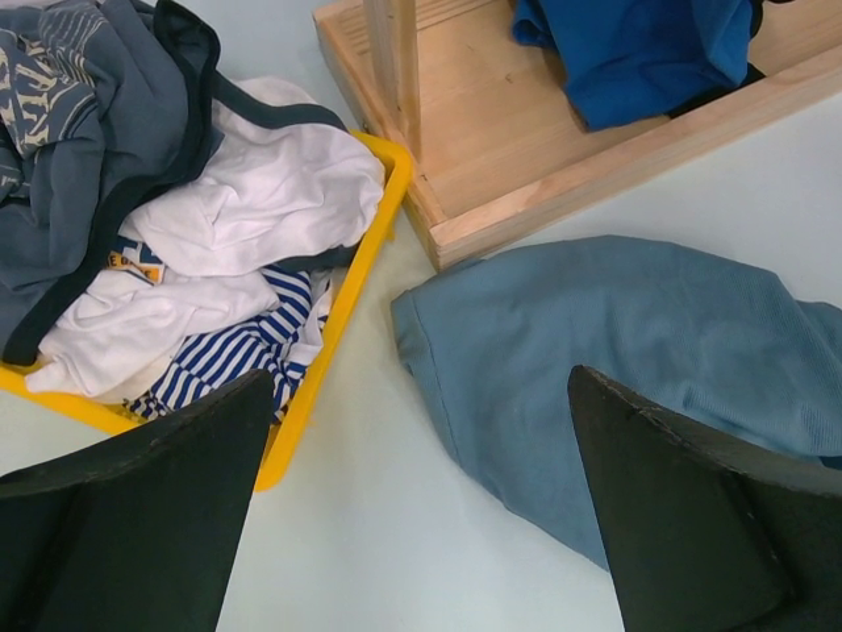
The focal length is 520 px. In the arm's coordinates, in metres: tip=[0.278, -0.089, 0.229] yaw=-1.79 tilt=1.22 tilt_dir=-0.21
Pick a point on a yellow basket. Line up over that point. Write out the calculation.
Yellow basket: pixel (112, 420)
Spot straight below the gripper: (433, 451)
Error right in the picture ≈ -0.194 m
Error up in the picture ≈ 0.014 m
Picture right, in the arm's axes = (cos(yaw), sin(yaw)) = (cos(-1.79), sin(-1.79)) = (-0.217, -0.976)
Picture up, in the arm's axes = (-sin(yaw), cos(yaw)) = (0.976, -0.217)
Move = error right × picture right + error up × picture up = -0.194 × (-0.217, -0.976) + 0.014 × (0.976, -0.217) = (0.056, 0.186) m
New position = tip + move = (0.278, -0.089) + (0.056, 0.186) = (0.334, 0.097) m
Length of the move = √(0.056² + 0.186²) = 0.194 m
Lined up before the move (within 0.02 m)? 0.194 ≥ 0.02, so no
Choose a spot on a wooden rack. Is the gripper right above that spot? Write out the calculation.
Wooden rack: pixel (434, 73)
Spot straight below the gripper: (433, 451)
Error right in the picture ≈ 0.005 m
Error up in the picture ≈ 0.321 m
Picture right, in the arm's axes = (cos(yaw), sin(yaw)) = (cos(-1.79), sin(-1.79)) = (-0.217, -0.976)
Picture up, in the arm's axes = (-sin(yaw), cos(yaw)) = (0.976, -0.217)
Move = error right × picture right + error up × picture up = 0.005 × (-0.217, -0.976) + 0.321 × (0.976, -0.217) = (0.312, -0.075) m
New position = tip + move = (0.278, -0.089) + (0.312, -0.075) = (0.590, -0.164) m
Length of the move = √(0.312² + (-0.075)²) = 0.321 m
Lined up (within 0.02 m)? 0.321 ≥ 0.02, so no
